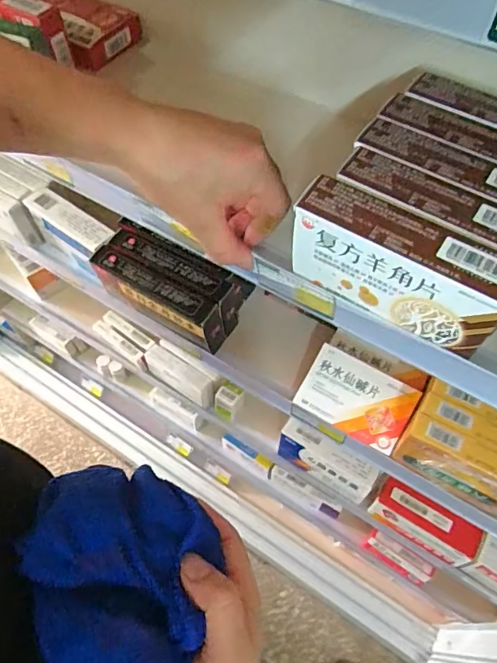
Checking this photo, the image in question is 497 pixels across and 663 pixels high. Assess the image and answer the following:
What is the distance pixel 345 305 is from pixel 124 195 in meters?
0.21

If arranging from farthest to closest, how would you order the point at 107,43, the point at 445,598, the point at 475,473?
the point at 445,598 > the point at 107,43 > the point at 475,473

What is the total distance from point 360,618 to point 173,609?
93.6 cm

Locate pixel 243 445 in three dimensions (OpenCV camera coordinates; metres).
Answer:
(-0.010, 0.215, 0.919)

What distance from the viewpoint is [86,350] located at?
1066mm

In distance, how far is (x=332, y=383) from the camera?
1.739ft

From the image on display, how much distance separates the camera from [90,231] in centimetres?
58.2

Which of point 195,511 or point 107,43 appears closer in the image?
point 195,511

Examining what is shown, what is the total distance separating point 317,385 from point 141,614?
0.31 metres

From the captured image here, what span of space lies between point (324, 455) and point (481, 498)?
0.758ft

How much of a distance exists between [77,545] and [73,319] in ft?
2.18

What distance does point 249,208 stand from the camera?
0.38 m

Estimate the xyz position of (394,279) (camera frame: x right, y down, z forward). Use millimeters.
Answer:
(90, -32, 298)

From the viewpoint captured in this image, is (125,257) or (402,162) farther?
(125,257)

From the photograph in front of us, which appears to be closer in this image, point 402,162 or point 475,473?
point 402,162

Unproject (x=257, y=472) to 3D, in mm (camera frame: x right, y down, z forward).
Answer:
(18, 270, 937)

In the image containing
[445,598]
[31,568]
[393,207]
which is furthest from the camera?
[445,598]

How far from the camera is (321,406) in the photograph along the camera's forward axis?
527 millimetres

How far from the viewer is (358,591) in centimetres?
104.9

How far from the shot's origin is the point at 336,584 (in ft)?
3.50

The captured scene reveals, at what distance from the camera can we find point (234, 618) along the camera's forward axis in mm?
261

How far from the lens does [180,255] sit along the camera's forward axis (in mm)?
561
